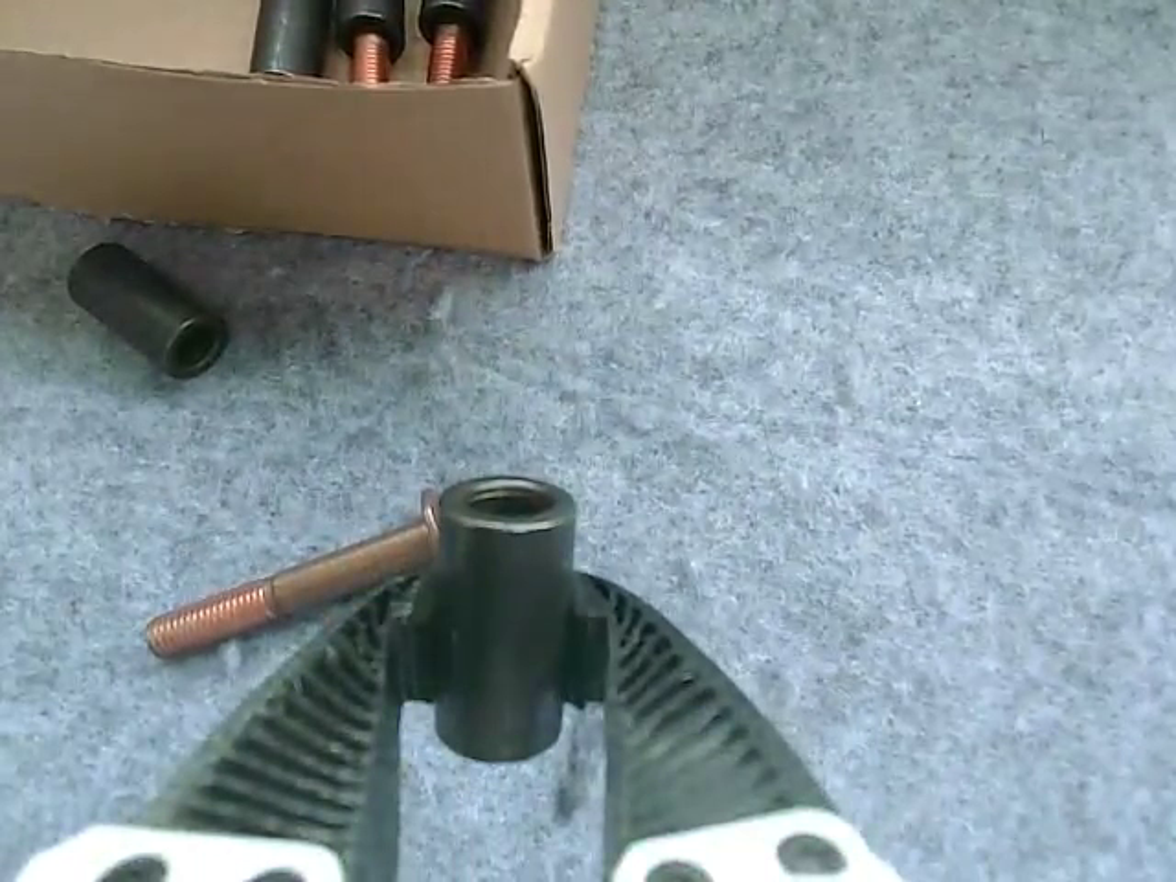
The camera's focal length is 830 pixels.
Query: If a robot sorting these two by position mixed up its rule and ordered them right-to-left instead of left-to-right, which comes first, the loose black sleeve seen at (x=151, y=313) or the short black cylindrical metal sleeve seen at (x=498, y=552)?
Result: the short black cylindrical metal sleeve
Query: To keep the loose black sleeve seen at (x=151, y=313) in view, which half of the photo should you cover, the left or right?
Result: right
